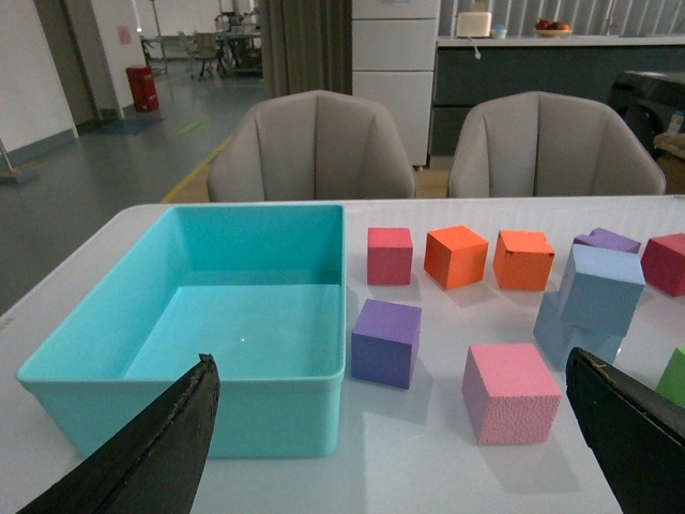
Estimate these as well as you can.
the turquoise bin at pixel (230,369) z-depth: 45 centimeters
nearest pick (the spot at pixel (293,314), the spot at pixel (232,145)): the spot at pixel (293,314)
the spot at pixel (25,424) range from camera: 39 centimeters
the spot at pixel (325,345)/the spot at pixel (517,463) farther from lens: the spot at pixel (325,345)
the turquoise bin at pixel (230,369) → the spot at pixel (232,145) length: 69 centimeters
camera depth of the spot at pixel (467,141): 100 centimeters
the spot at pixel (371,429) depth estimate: 38 centimeters
